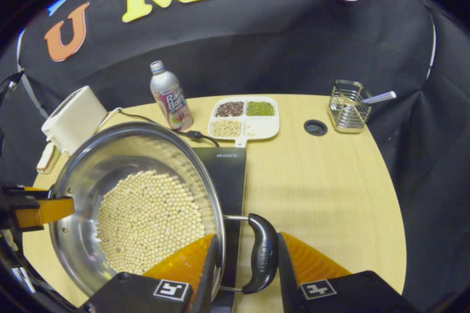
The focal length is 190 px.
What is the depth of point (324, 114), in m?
0.410
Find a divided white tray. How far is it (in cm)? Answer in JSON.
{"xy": [261, 126], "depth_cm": 38.8}
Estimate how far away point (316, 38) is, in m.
0.394
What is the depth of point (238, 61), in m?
0.488
